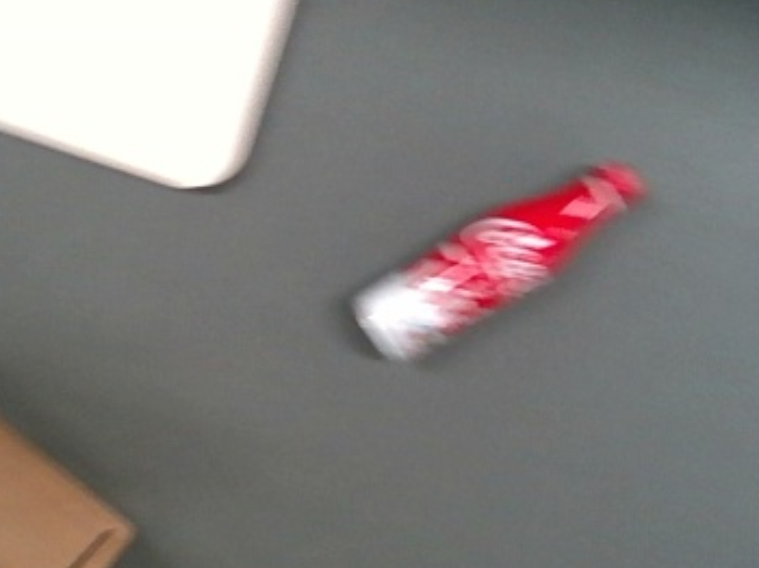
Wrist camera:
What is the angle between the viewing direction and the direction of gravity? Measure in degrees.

7°

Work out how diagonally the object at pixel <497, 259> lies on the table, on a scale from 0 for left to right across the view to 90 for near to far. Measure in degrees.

32°

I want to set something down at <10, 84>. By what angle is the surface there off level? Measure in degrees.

1°

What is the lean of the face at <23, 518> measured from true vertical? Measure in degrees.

1°

